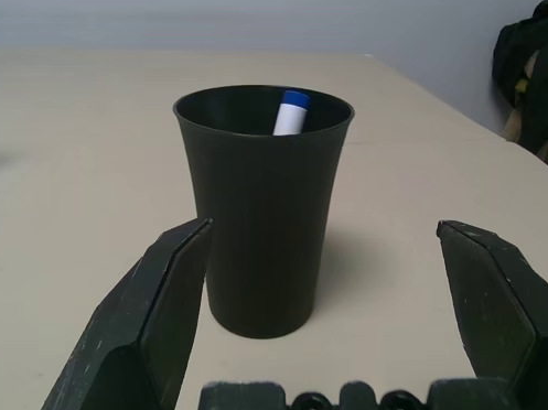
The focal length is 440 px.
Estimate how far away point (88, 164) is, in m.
0.43
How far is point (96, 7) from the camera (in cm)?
122.7
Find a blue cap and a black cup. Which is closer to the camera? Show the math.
Blue cap: at (291, 97), depth: about 24.1 cm
Black cup: at (261, 185), depth: about 19.3 cm
Depths: 19.3 < 24.1
Answer: black cup
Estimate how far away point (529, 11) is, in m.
1.52
